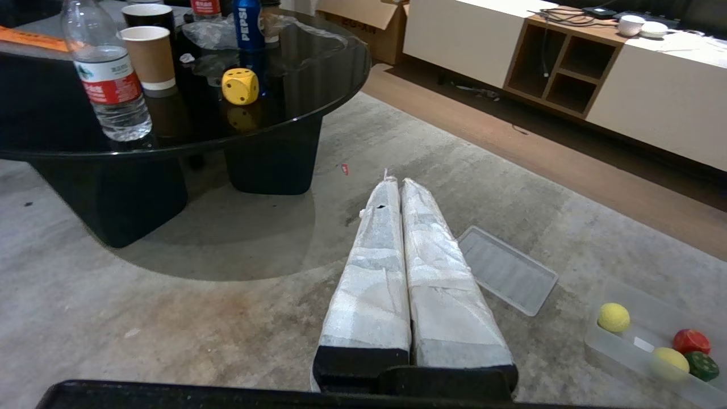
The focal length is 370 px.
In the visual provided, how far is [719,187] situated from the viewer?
1.39 metres

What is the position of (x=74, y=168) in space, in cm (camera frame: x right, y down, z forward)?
(-58.5, -8.8, 74.1)

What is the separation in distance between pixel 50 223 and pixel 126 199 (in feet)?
1.01

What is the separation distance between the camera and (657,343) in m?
0.85

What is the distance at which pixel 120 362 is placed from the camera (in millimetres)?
728

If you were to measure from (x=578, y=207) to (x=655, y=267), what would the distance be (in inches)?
10.87

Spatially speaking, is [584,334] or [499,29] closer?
[584,334]

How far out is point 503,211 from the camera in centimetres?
116.7

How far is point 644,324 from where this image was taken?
34.55 inches

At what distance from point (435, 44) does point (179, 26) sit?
124.8 cm

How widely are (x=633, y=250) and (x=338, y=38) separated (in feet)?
3.43

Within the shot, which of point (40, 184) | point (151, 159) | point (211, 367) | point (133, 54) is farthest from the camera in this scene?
point (40, 184)

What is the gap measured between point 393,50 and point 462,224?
1325mm

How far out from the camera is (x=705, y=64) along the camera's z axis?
1.16m

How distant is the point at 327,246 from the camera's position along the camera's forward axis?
1.00 meters

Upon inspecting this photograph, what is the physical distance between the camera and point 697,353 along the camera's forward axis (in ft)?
2.54

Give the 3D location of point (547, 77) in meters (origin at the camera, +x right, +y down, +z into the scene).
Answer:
(0.814, -0.591, 1.590)

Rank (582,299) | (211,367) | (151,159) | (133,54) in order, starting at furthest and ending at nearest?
(582,299), (211,367), (133,54), (151,159)

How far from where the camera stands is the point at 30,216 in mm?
1005

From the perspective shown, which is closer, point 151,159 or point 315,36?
point 151,159

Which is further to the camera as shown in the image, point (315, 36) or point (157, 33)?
point (315, 36)

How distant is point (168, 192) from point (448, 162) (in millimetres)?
933

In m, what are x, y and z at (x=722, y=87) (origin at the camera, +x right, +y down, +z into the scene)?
(1.159, -0.401, 1.165)
